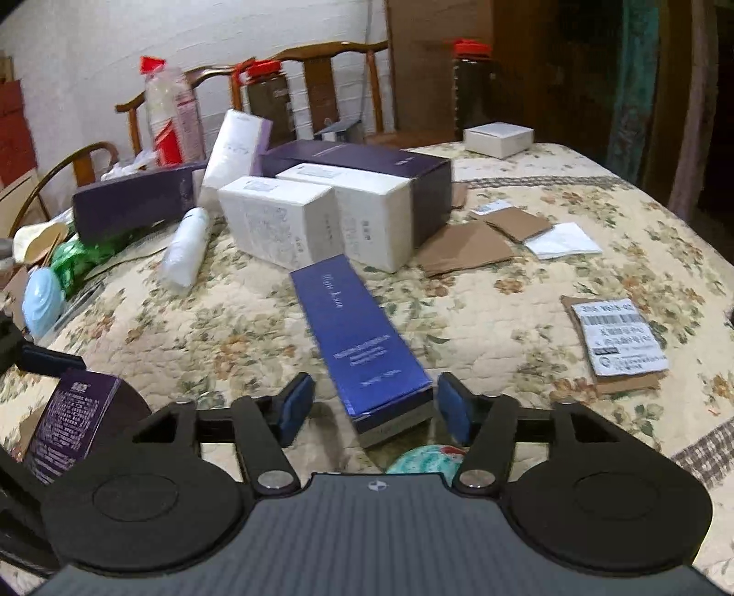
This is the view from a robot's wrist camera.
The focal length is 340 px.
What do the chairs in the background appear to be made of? They appear to be made of wood.
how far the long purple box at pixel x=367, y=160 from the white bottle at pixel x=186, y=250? 6.4 in.
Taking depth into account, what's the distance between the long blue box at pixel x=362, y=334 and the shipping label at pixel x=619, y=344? 5.8 in.
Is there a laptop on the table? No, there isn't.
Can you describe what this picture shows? A black two-fingered gripper reaches toward a blue box on a table with a floral cover, with other boxes, a white bottle and pieces of brown card around it and wooden chairs behind.
